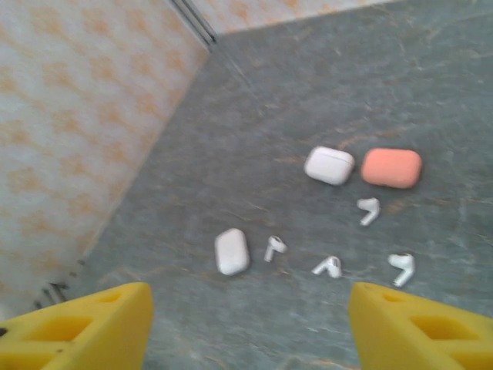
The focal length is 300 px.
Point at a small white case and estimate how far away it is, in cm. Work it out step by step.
Position in the image: (327, 165)
Edge pixels: (308, 158), (350, 172)
Span in the image = sqrt((350 - 308)^2 + (172 - 158)^2) = 44 px
Physical span: about 5.9 cm
Distance from the camera = focal length * physical span / span in the image = 300 * 5.9 / 44 = 40.2 cm
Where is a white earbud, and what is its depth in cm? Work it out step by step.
Position in the image: (401, 261)
Edge pixels: (400, 254), (404, 285)
Span in the image = sqrt((404 - 400)^2 + (285 - 254)^2) = 31 px
Physical span: about 2.9 cm
Distance from the camera = focal length * physical span / span in the image = 300 * 2.9 / 31 = 28.1 cm
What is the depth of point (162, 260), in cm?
49.8
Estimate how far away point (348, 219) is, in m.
0.35
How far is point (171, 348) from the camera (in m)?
0.41
